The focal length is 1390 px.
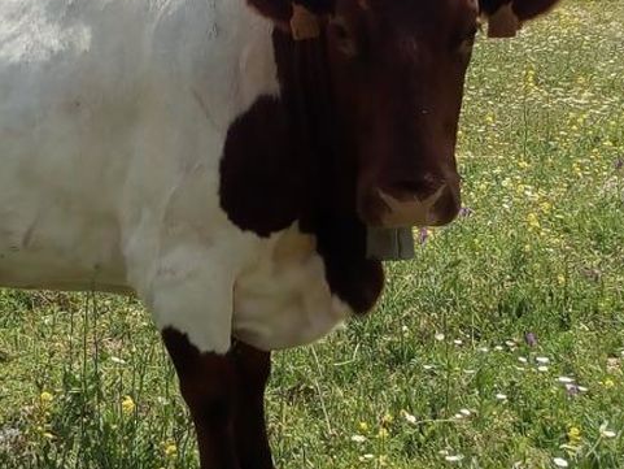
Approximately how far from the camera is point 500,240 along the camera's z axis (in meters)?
7.31

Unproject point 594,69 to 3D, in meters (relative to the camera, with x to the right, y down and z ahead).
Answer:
(2.48, -1.45, 12.26)

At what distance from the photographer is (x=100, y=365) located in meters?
6.19

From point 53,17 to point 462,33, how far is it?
4.92ft

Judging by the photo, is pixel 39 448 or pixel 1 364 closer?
pixel 39 448

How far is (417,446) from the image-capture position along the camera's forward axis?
18.1 ft

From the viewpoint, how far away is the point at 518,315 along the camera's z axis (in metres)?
6.71

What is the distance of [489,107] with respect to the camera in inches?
418

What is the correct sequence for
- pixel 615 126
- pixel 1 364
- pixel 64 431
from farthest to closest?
pixel 615 126, pixel 1 364, pixel 64 431

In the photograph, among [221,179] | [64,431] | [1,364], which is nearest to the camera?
[221,179]

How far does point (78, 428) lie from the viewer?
17.8ft

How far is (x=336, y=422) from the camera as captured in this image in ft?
18.6

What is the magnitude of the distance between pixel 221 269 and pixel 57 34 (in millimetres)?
1014

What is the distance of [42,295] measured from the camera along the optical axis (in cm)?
710

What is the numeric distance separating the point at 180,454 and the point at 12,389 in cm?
120

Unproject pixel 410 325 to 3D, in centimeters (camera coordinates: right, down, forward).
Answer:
(46, 42, 657)

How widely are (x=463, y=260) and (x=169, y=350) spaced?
2765 mm

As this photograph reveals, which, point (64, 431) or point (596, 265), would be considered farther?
point (596, 265)

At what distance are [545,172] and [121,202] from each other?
4645 mm

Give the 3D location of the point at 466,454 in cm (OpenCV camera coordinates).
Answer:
(59, 84, 539)

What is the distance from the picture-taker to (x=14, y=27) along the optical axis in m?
4.78

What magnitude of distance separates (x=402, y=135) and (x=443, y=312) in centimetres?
274
